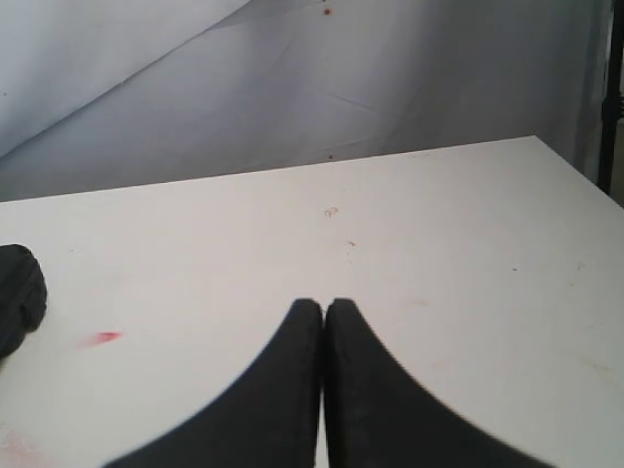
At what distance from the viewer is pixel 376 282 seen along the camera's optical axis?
1.546ft

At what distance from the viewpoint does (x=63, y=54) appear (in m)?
0.87

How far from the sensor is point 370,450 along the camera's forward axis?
0.06 meters

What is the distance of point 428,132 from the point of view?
0.97m

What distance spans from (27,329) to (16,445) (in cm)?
12.2

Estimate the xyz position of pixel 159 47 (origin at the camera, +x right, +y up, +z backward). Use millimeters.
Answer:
(-246, 300, -875)

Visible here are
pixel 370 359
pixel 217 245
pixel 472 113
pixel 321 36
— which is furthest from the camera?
pixel 472 113

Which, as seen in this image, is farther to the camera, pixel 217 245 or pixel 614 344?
pixel 217 245

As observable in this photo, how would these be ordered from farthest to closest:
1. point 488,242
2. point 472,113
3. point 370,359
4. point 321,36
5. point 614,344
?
point 472,113
point 321,36
point 488,242
point 614,344
point 370,359

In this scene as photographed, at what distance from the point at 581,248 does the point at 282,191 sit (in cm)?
32.0

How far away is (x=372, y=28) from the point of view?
0.88 metres

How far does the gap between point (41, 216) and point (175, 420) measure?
386 mm

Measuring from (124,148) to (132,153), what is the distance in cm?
1.6

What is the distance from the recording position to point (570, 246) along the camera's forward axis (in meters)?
0.48

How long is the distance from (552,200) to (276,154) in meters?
0.54

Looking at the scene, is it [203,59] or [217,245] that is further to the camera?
[203,59]

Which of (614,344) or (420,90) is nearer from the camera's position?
(614,344)

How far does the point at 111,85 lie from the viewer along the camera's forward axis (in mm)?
900

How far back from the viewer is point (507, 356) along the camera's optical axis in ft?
1.26

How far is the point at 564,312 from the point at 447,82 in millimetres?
610

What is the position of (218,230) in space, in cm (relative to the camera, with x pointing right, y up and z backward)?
(-9.8, 0.4, -57.6)

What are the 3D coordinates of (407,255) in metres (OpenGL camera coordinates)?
(0.087, -0.020, -0.500)

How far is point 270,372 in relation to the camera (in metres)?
0.08
